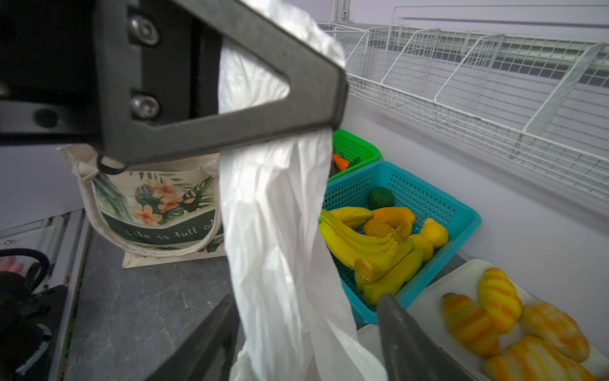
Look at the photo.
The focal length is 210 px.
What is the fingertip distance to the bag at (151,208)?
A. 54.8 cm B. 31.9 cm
B
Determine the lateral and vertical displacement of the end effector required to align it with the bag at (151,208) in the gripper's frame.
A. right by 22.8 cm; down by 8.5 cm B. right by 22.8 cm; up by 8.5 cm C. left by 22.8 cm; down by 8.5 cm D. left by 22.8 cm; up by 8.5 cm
C
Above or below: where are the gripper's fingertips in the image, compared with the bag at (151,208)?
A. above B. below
B
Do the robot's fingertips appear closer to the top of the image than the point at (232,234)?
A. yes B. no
B
